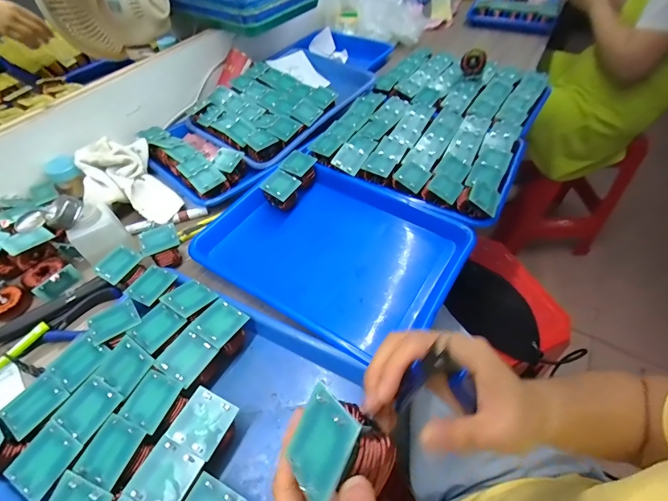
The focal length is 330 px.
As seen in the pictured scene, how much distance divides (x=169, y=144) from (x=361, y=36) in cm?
77.3

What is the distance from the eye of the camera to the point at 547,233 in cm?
136.8

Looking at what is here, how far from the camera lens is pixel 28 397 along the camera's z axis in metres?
0.31

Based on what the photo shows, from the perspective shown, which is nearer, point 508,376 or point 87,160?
point 508,376

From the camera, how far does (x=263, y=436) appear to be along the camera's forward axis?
0.33 meters

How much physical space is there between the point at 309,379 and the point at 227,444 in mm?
99

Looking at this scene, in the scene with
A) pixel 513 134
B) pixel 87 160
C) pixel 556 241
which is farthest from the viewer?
pixel 556 241

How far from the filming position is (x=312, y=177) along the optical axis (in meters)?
0.54

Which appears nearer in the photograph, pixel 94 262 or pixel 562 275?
pixel 94 262

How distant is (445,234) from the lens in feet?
1.57

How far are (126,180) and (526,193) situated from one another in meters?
1.33

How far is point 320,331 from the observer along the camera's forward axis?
14.30 inches

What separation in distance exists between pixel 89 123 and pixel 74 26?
0.749ft

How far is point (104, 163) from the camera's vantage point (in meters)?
0.52

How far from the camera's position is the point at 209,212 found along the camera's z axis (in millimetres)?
535

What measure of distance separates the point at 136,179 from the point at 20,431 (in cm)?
38.3

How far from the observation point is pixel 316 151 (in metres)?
0.56

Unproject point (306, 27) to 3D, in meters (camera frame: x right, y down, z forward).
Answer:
(-0.083, -0.680, 1.007)

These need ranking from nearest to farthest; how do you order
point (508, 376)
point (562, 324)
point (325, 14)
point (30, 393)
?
point (508, 376)
point (30, 393)
point (562, 324)
point (325, 14)

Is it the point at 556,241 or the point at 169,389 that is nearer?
the point at 169,389

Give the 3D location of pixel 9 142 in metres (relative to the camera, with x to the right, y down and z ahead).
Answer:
(-0.469, -0.157, 0.478)

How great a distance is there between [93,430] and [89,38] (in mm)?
742

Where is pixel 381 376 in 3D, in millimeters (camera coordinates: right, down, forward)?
(28, 74, 193)
